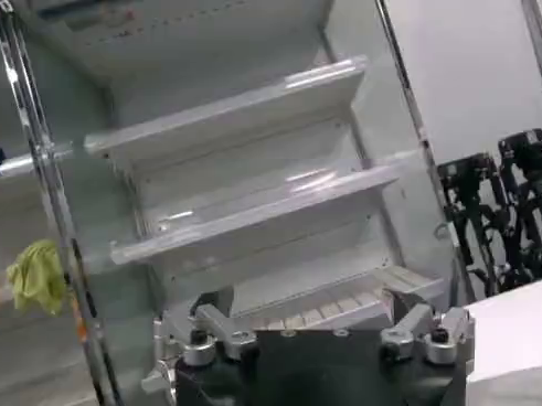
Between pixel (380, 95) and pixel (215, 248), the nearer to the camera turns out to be pixel (380, 95).
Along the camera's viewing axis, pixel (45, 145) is 96 cm out.
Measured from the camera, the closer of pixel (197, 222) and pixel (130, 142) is pixel (130, 142).
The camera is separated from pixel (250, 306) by 141 cm.
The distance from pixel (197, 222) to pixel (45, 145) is 60 cm.
